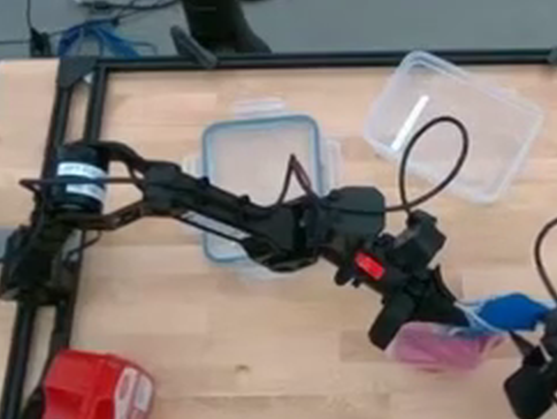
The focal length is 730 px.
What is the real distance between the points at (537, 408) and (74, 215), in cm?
52.4
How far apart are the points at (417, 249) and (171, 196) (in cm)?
28.1
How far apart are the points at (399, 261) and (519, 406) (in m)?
0.204
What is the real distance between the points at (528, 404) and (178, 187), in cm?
43.6
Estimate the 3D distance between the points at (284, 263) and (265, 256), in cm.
2.3
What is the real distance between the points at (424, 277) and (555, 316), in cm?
17.4
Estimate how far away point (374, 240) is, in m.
0.879
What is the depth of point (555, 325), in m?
0.767
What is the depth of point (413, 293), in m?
0.849
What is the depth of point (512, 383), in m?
0.791
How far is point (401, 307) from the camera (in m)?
0.807
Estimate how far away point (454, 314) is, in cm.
87.1
